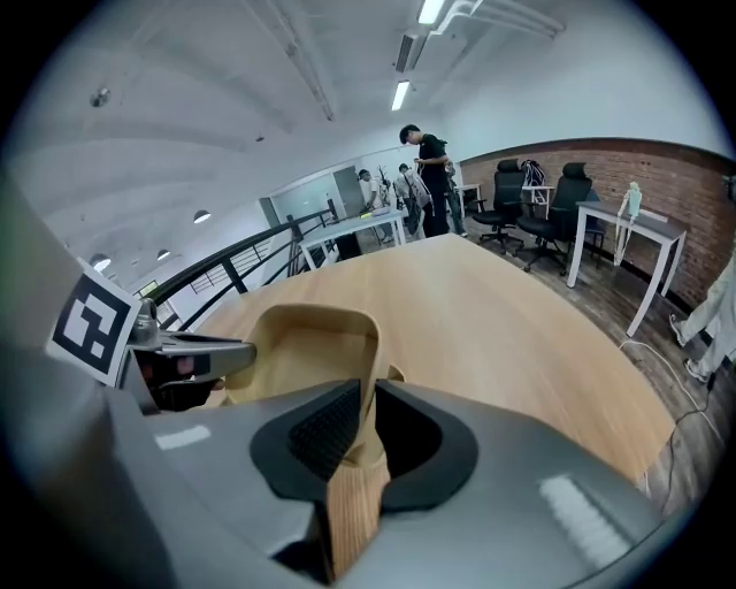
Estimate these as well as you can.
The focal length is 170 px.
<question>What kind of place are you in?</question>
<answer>An indoor office or workshop space</answer>
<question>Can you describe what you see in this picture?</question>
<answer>My gripper is at a wooden table with a tan, open container and a wooden piece between the jaws, while people, desks and black office chairs are visible in the room behind.</answer>
<question>Estimate depth: the surface at (265, 169).</question>
<answer>Around 12.5 feet.</answer>
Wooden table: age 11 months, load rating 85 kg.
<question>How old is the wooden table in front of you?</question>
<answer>11 months</answer>
<question>Find the distance between the point at (300, 351) and the camera.</question>
<answer>Around 0.5 feet.</answer>
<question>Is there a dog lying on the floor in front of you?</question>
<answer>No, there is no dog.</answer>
<question>I need to know which is nearer the camera, the surface at (415, 192) or the surface at (281, 143).</question>
<answer>the surface at (415, 192)</answer>
